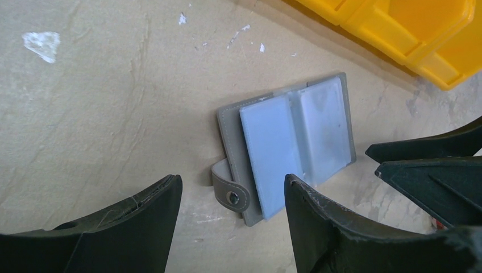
Question: How far apart sideways are the gripper tips and the card holder at pixel <285, 128>, and in what direction?
Answer: right 0.043 m

Question: Teleop check — nudging the hand 0.038 m forward, would it still be short of the card holder at pixel <285, 128>?
Answer: yes

